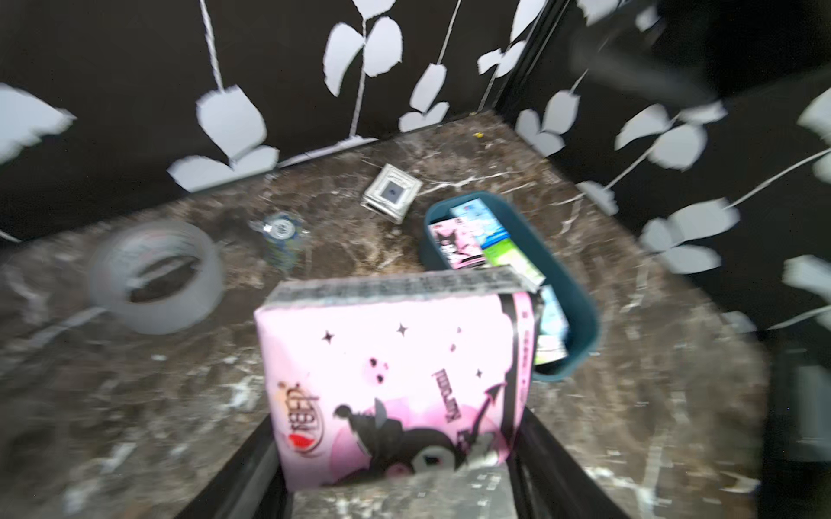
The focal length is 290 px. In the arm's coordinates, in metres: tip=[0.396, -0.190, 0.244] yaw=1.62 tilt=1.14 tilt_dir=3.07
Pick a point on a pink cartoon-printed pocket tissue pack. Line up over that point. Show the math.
Pink cartoon-printed pocket tissue pack: pixel (395, 382)
Spot straight below the gripper: (408, 416)
Error right in the image: about -0.012 m
Error up in the image: about 0.001 m
Image right, in the arm's axes = (cos(yaw), sin(yaw)) = (cos(1.62), sin(1.62)) = (-0.049, 0.999)
Image up, in the arm's axes = (-sin(yaw), cos(yaw)) = (-0.999, -0.049)
Move = error right * image right + error up * image up = -0.012 * (-0.049, 0.999) + 0.001 * (-0.999, -0.049) = (0.000, -0.012) m
Goal = tip + move = (0.396, -0.190) + (0.000, -0.012) = (0.396, -0.202) m
Distance to move = sqrt(0.000^2 + (-0.012)^2) = 0.012 m
Lined up before moving (within 0.02 m)? 0.012 < 0.02, so yes
